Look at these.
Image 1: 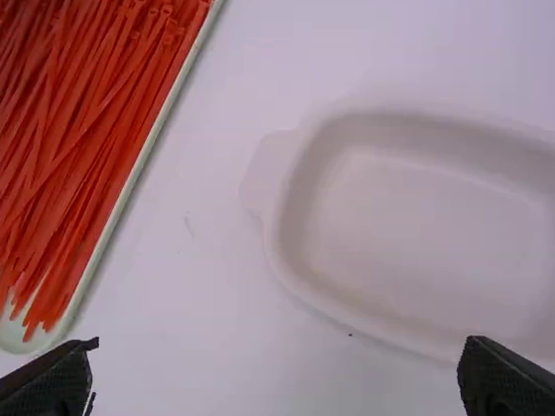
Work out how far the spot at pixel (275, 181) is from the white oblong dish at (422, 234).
about 10.4 cm

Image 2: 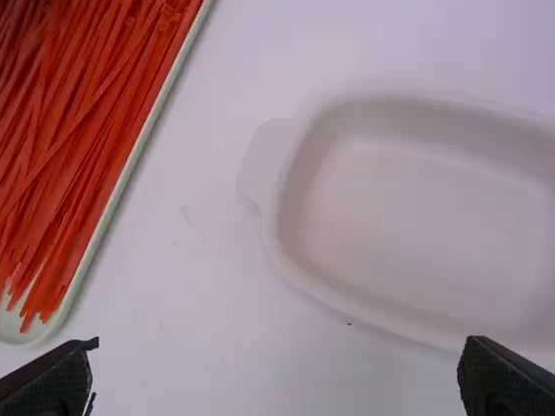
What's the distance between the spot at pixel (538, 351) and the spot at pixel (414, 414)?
about 7.8 cm

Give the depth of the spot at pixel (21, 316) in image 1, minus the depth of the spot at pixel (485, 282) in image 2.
5.0 cm

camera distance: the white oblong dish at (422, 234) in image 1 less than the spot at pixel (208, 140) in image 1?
yes

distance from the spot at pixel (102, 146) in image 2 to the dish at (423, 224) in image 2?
about 24.9 cm

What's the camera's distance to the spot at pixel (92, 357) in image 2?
about 27.0 cm

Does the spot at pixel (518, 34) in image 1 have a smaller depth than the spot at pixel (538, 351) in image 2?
no

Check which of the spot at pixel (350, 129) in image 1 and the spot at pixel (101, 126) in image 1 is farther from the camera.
the spot at pixel (101, 126) in image 1

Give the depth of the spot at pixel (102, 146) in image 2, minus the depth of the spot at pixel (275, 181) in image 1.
6.4 cm

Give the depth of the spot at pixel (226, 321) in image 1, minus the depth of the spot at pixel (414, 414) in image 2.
3.9 cm

